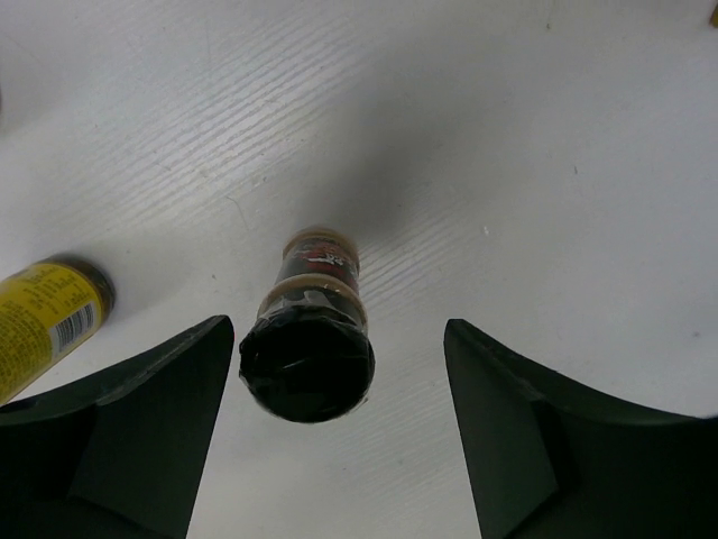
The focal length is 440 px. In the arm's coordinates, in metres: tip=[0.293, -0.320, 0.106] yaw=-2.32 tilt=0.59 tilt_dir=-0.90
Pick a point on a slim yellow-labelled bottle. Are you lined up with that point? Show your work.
Slim yellow-labelled bottle: pixel (56, 303)
Where the gripper would land: (338, 326)
Error right in the picture ≈ -0.120 m
Error up in the picture ≈ -0.006 m, after correcting for the viewing angle (in raw pixels, the point is above the landing spot)
Picture right, in the arm's axes = (cos(yaw), sin(yaw)) = (cos(-2.32), sin(-2.32)) = (-0.681, -0.732)
Picture up, in the arm's axes = (-sin(yaw), cos(yaw)) = (0.732, -0.681)
Move = error right × picture right + error up × picture up = -0.120 × (-0.681, -0.732) + (-0.006) × (0.732, -0.681) = (0.077, 0.092) m
Goal = tip + move = (0.293, -0.320) + (0.077, 0.092) = (0.370, -0.228) m
Length of the move = √(0.077² + 0.092²) = 0.120 m
Lined up (within 0.02 m)? 0.120 ≥ 0.02, so no
